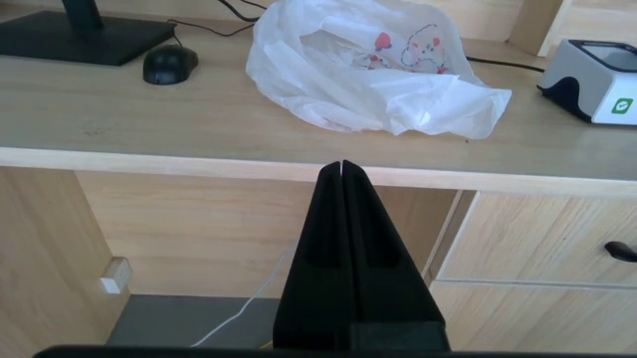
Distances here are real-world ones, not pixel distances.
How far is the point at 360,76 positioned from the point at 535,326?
39.7 cm

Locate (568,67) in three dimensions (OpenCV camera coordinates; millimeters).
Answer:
(319, -152, 398)

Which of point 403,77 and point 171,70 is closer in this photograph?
point 403,77

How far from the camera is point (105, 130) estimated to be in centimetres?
28.5

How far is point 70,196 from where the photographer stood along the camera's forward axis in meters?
0.815

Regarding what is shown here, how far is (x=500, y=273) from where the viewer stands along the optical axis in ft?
1.132

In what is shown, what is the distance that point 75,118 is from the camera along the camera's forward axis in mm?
299

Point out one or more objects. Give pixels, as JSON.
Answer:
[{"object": "bag", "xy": [373, 70]}]

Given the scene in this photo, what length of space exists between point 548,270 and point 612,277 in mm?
83

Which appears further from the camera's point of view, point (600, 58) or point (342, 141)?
point (600, 58)

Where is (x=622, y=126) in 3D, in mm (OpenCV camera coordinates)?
(357, -72, 369)

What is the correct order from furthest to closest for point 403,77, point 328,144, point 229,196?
1. point 229,196
2. point 328,144
3. point 403,77

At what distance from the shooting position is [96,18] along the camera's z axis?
470mm

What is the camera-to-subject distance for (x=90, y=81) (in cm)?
36.6

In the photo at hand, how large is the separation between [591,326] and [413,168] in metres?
0.369

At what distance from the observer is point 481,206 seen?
0.290 meters

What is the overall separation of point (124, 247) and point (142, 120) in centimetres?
84.9

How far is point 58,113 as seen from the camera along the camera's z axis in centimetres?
30.4
